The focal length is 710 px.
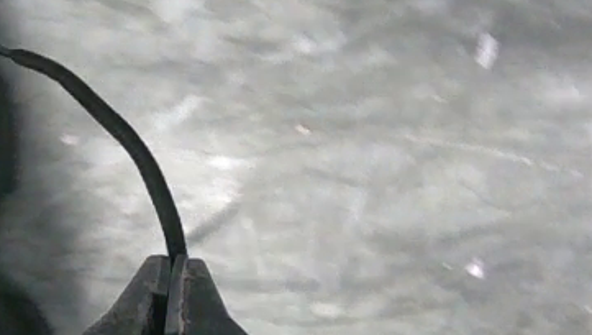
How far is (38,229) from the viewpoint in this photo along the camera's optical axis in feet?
0.787

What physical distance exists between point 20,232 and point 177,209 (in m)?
0.060

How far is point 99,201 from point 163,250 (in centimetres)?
2.7

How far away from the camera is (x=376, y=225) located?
225mm

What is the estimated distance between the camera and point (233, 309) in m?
0.242

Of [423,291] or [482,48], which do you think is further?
[423,291]

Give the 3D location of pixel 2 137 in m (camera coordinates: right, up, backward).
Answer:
(-0.093, 0.010, -0.215)

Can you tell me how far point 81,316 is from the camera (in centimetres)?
25.0

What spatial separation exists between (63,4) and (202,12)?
4.4cm

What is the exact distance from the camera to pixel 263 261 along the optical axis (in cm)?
23.4

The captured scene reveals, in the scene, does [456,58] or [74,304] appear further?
[74,304]

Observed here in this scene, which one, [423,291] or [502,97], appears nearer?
[502,97]

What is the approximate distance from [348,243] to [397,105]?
0.047m

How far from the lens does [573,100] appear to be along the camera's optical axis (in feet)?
0.673

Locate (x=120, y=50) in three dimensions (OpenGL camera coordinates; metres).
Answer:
(-0.054, 0.036, -0.214)

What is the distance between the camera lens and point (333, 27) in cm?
20.5

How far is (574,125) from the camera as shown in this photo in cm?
20.8

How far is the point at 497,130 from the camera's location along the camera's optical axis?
210mm

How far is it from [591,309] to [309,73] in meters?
0.111

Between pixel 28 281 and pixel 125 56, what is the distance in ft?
0.309

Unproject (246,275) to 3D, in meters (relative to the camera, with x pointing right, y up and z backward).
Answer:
(-0.017, -0.036, -0.236)
